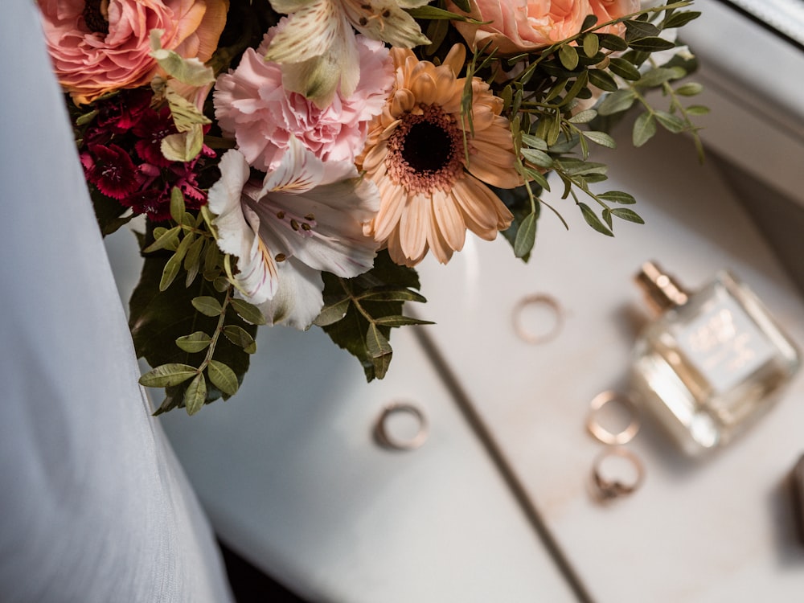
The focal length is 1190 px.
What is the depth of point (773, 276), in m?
0.547
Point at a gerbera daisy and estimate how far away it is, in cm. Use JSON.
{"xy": [437, 162], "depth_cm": 35.3}
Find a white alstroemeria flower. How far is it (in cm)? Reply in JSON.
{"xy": [293, 230], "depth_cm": 34.2}
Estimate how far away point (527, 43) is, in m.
0.330
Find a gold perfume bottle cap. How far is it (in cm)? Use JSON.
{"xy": [660, 288], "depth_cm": 50.4}
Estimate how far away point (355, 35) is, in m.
0.326
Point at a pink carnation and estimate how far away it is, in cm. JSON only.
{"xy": [297, 114], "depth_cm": 32.1}
